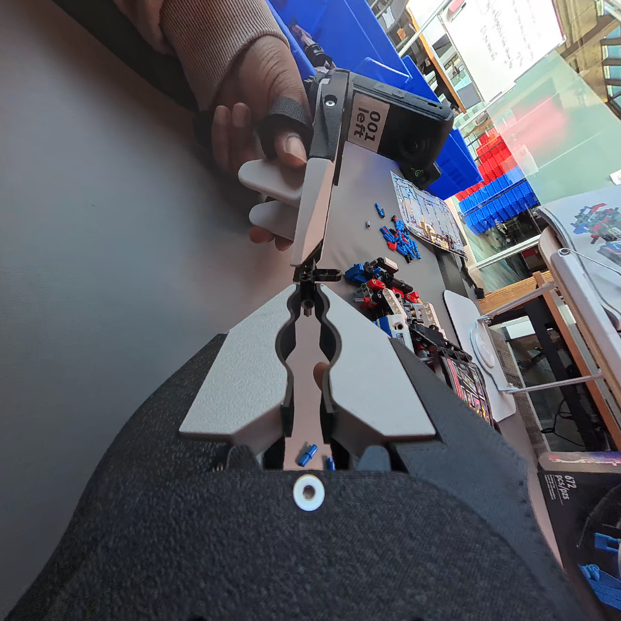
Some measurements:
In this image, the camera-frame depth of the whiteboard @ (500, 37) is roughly 214 cm.
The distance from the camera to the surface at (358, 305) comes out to 28 cm.
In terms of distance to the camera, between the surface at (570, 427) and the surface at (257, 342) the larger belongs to the surface at (570, 427).
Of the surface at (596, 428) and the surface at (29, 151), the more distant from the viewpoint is the surface at (596, 428).
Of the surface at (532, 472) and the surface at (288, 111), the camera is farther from the surface at (532, 472).
